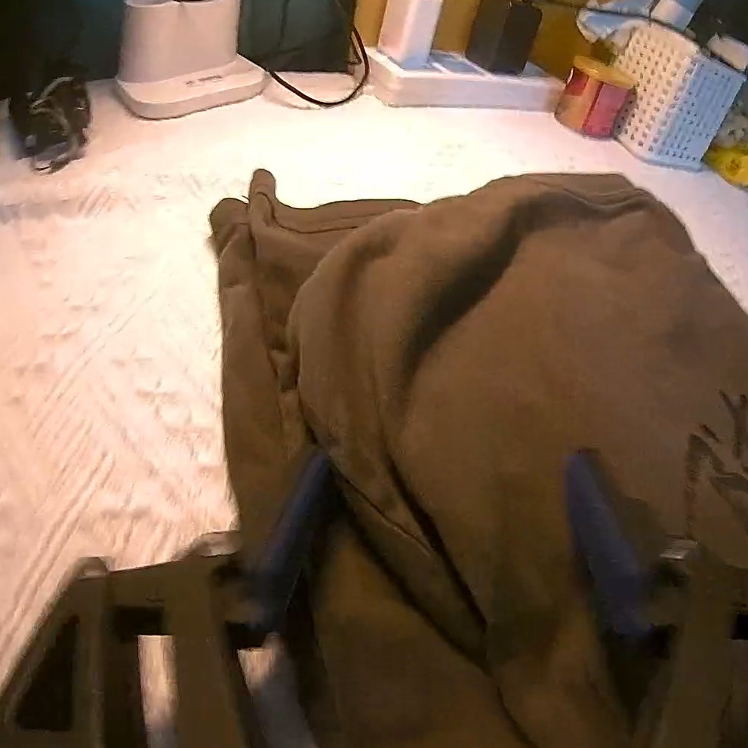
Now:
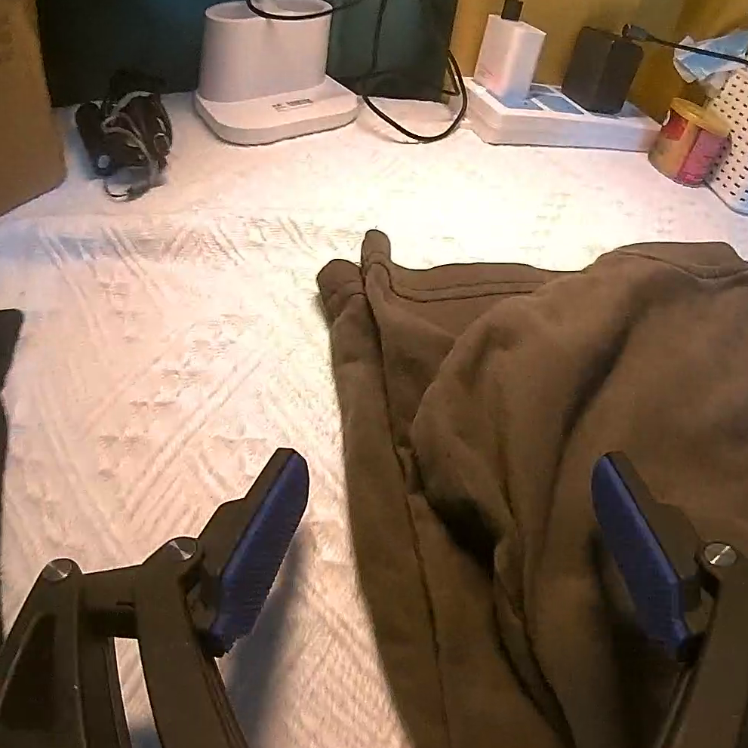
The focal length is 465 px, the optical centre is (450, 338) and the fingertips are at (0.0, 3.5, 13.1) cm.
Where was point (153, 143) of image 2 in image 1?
[73, 117]
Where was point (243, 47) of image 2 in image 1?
[158, 30]
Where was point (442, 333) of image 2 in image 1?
[319, 250]
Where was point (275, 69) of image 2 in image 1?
[188, 48]
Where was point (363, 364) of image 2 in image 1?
[243, 285]
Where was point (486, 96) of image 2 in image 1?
[386, 61]
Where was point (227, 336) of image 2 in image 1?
[128, 274]
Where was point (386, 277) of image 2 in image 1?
[268, 206]
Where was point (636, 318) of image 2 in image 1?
[520, 234]
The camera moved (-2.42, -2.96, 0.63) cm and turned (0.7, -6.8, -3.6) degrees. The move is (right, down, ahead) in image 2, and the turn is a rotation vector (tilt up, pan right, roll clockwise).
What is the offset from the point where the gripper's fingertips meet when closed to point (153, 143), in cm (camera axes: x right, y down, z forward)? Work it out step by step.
In image 1: (73, 117)
Lens distortion: too large to triangulate
Depth by eye ≈ 18.6 cm
Right of the camera ≈ -15.2 cm
Down from the camera ≈ -10.0 cm
Offset = (right, down, depth) - fingertips = (-15.2, -10.0, 18.6) - (0.0, 3.5, 13.1) = (-15.2, -13.5, 5.5) cm
Between the fingers? no
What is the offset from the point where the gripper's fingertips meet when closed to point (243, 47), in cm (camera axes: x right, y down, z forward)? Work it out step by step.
In image 1: (158, 30)
Lens distortion: too large to triangulate
Depth by eye ≈ 22.3 cm
Right of the camera ≈ -12.7 cm
Down from the camera ≈ -17.9 cm
Offset = (right, down, depth) - fingertips = (-12.7, -17.9, 22.3) - (0.0, 3.5, 13.1) = (-12.7, -21.4, 9.2) cm
Between the fingers? no
